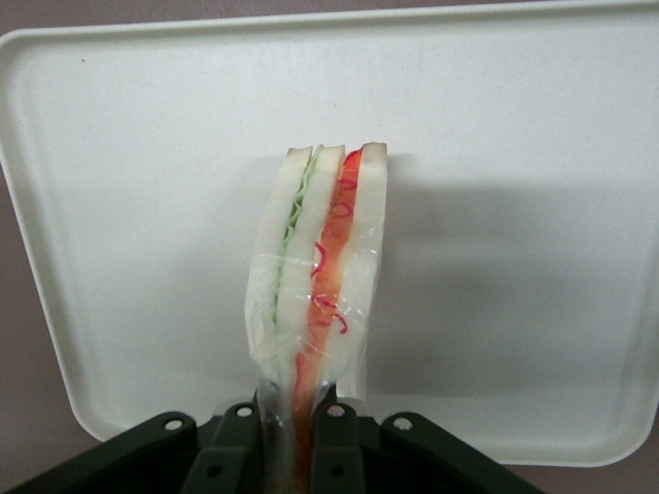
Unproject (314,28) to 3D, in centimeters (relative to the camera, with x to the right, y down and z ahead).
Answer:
(-0.9, -11.2, 19.9)

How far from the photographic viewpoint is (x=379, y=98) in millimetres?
206

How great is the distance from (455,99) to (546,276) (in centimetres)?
11.3

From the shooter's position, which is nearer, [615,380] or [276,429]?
[276,429]

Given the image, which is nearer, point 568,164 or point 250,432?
point 250,432

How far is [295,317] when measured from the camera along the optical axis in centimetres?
13.3

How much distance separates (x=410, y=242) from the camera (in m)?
0.23

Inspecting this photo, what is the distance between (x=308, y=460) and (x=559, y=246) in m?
0.18

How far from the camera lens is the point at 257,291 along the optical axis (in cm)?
13.8

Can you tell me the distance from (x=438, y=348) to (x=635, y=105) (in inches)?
6.52

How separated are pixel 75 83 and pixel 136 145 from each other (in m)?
0.04

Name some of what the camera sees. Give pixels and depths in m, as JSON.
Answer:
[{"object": "wrapped wedge", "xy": [319, 278], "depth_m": 0.139}, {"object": "tray", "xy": [535, 257], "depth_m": 0.225}]

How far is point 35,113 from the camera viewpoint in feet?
0.73

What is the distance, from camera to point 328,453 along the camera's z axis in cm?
9.2

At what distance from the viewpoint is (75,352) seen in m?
0.27

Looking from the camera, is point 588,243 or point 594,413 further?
point 594,413

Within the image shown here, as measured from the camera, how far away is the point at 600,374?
0.24 meters

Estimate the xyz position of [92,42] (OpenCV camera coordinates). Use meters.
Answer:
(-0.127, -0.111, 0.210)
